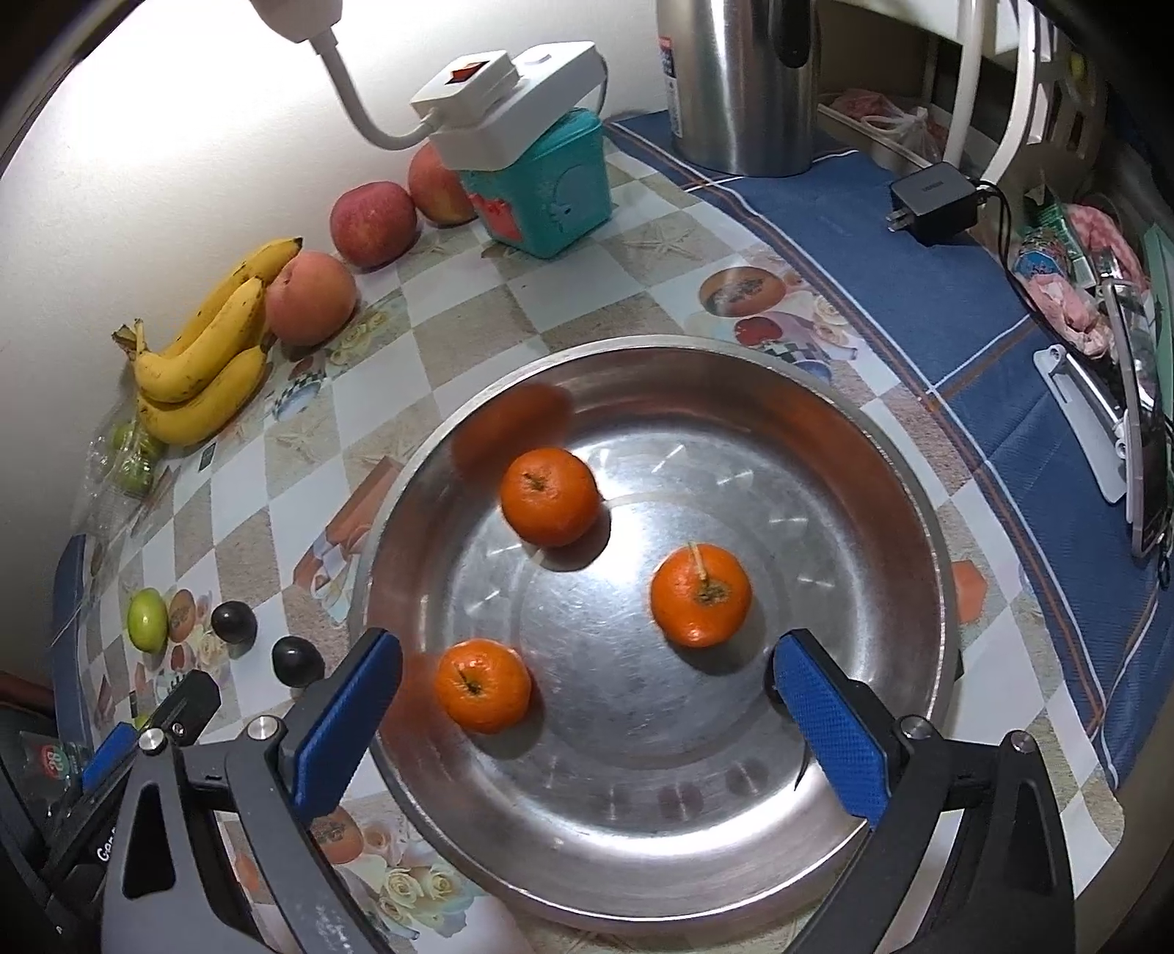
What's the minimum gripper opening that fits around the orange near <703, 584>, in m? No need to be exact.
0.04 meters
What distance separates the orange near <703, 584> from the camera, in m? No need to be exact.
0.14 meters
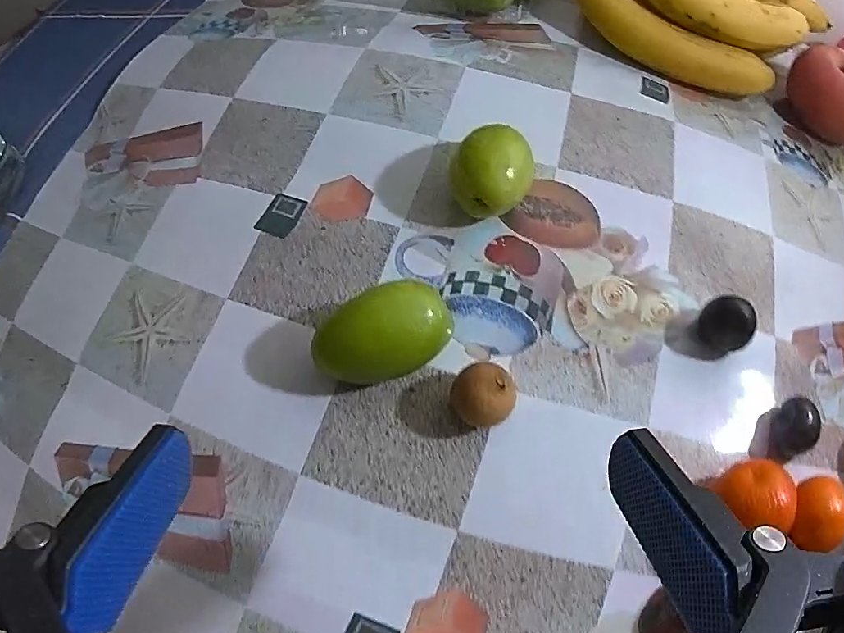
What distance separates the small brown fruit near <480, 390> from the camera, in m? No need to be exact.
0.18 meters
